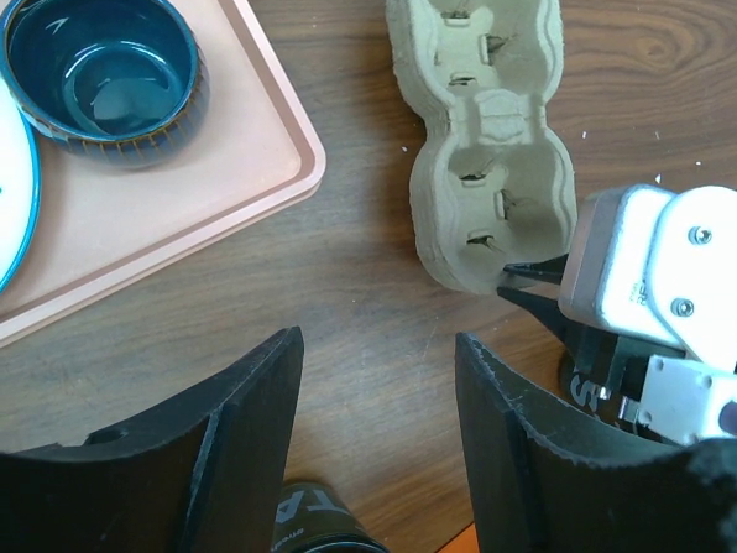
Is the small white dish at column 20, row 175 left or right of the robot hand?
left
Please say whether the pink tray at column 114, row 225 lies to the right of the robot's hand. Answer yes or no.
no
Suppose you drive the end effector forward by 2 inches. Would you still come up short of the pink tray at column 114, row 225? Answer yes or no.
yes
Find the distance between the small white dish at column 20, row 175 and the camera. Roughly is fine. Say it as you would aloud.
nine inches
